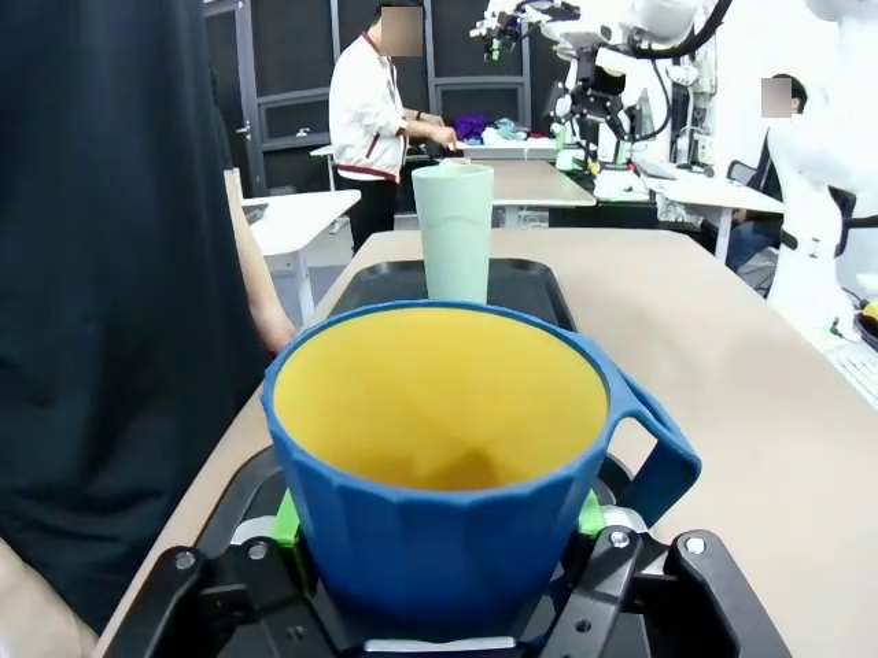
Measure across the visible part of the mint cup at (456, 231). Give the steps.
True size ≈ 7.5 cm
Endpoints: (420, 231), (490, 231)
Size in the image = 490 - 420 = 70 px
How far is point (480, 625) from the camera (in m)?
0.093
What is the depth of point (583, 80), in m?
0.635
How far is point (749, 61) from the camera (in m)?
3.418
